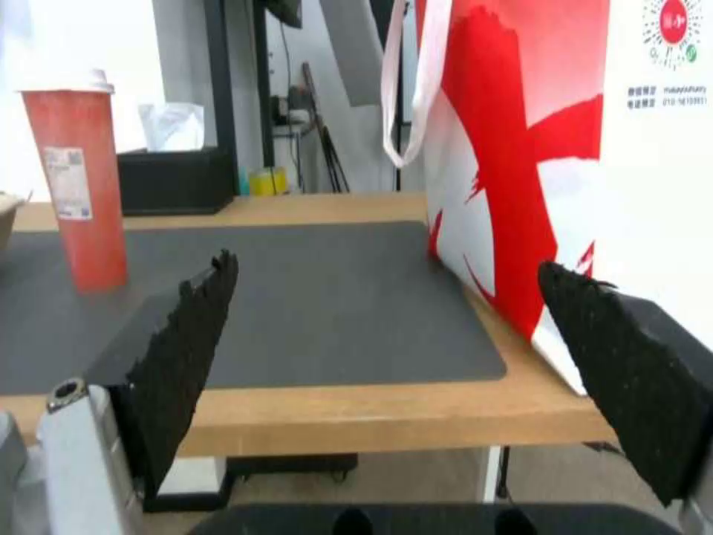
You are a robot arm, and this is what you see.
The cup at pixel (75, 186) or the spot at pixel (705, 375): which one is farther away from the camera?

cup at pixel (75, 186)

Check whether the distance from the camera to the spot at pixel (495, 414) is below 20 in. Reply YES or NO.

YES

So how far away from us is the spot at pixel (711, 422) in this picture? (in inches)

2.7

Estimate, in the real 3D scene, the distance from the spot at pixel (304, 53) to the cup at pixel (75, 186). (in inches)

111.8

